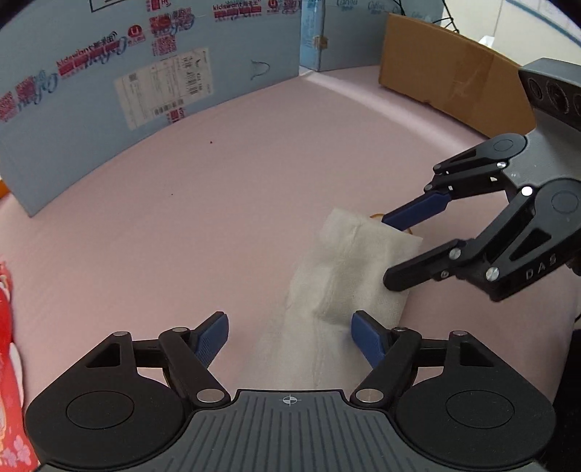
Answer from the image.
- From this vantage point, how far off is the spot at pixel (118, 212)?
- 224 mm.
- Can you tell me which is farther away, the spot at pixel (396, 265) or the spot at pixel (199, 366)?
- The spot at pixel (396, 265).
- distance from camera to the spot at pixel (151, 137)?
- 294 mm.
